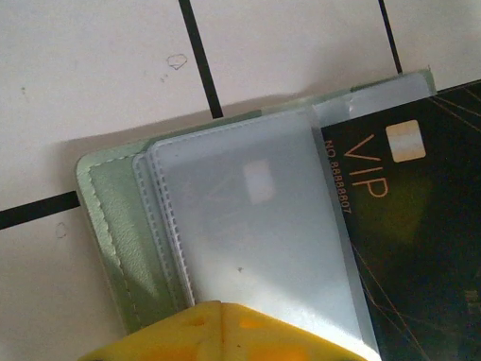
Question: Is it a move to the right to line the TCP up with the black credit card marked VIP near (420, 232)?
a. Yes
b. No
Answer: a.

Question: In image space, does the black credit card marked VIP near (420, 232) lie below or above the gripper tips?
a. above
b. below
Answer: a.

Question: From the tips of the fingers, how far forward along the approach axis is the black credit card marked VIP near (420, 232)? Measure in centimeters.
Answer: 1.6 centimeters

